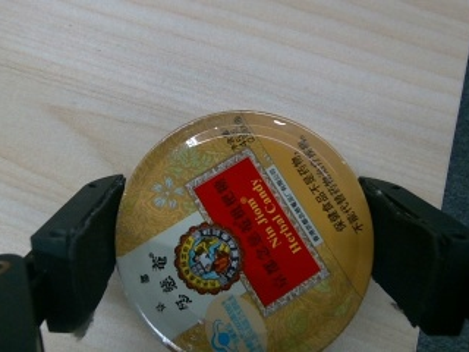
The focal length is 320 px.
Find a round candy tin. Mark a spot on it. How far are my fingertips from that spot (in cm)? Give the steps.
Where the fingertips would meet: at (237, 194), depth ≈ 11.2 cm
Round candy tin: at (244, 239), depth ≈ 7.5 cm
Forward = object depth - fingertip depth = 7.5 - 11.2 = -3.7 cm
Right of the fingertips ≈ -0.1 cm
Down from the fingertips ≈ 0.8 cm
Distance = √(forward² + right² + down²) = √((-3.7)² + (-0.1)² + 0.8²) = 3.8 cm
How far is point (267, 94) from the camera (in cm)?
12.0
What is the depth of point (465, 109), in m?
0.80
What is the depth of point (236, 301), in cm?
7.2
